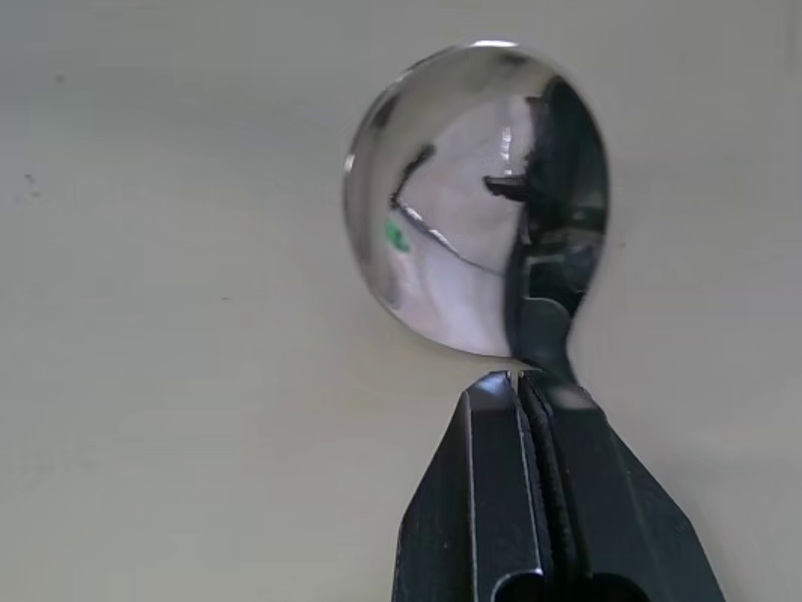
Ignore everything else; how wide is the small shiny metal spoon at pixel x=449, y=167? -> ~0.047 m
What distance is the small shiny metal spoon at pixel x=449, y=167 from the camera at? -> ~0.095 m
